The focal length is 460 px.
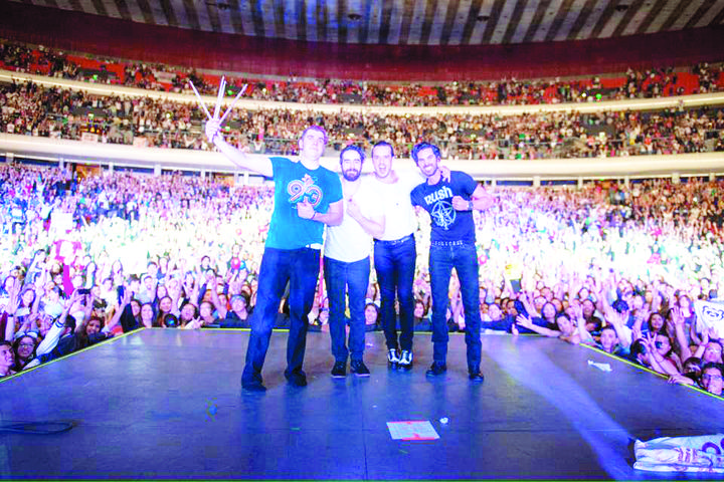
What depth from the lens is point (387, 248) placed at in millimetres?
3195

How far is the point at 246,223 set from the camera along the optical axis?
12133 mm

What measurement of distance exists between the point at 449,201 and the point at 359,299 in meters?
0.91

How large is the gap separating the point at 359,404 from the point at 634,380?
1.90m

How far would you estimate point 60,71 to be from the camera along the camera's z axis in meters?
19.2

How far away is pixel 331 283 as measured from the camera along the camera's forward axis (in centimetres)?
308

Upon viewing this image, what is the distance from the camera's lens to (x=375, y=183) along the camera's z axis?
3.19 metres

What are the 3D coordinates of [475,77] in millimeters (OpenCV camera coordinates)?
(5777, -8345, 23422)

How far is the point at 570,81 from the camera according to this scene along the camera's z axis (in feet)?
72.2

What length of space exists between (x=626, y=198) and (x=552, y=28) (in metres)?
9.55

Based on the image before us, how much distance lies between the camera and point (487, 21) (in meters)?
21.2

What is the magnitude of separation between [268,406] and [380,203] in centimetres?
150

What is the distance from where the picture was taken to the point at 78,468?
164 cm

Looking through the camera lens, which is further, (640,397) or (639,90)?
(639,90)

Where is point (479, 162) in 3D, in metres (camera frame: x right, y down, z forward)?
(5.10, -3.44, 19.97)

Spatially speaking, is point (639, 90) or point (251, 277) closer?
point (251, 277)

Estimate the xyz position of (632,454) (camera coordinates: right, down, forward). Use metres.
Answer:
(1.11, 0.87, 1.88)

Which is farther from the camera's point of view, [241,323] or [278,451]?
[241,323]

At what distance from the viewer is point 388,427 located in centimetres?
211

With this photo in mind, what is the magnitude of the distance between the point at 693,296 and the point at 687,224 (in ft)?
32.1

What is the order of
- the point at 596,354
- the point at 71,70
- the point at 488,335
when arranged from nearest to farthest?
the point at 596,354, the point at 488,335, the point at 71,70

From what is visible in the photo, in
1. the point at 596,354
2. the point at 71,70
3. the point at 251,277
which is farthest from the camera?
the point at 71,70

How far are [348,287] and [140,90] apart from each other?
20945mm
